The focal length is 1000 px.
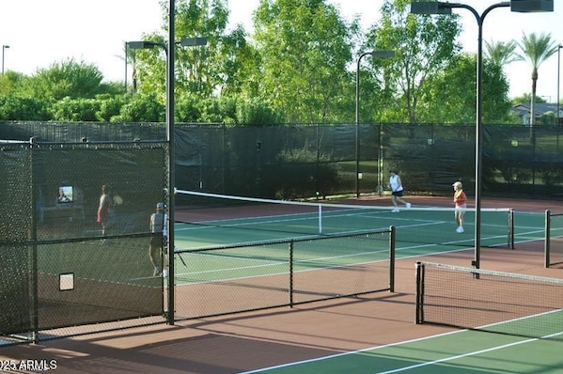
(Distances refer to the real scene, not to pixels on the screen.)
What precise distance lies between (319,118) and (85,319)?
123 ft

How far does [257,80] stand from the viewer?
50241 millimetres

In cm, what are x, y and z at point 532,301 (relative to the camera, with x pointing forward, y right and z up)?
(1634, 410, -187)

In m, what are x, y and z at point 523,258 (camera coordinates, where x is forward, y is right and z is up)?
(21.52, 5.22, -1.55)

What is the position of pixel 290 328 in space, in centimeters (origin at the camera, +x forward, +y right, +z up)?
(1405, 13, -198)

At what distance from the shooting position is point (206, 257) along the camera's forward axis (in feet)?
70.1

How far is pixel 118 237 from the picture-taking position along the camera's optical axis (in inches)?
526

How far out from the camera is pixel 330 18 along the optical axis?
4721cm

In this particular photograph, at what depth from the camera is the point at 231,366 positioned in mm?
11855

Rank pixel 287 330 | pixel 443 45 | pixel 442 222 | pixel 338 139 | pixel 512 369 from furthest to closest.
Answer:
1. pixel 443 45
2. pixel 338 139
3. pixel 442 222
4. pixel 287 330
5. pixel 512 369

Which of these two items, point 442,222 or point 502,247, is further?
point 442,222

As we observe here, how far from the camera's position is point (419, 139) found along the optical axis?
4037 cm

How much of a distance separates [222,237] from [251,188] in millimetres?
10356

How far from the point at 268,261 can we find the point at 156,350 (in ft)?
26.8

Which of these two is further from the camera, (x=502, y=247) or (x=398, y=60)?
(x=398, y=60)

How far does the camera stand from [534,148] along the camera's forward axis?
39.1 meters

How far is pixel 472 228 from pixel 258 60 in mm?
24692

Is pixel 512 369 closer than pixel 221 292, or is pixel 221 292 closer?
pixel 512 369

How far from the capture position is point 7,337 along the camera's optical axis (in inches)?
497

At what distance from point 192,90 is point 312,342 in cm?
3711

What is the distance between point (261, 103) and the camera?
40245mm

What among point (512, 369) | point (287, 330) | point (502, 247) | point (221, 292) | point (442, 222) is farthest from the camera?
point (442, 222)

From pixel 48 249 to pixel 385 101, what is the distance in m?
38.5
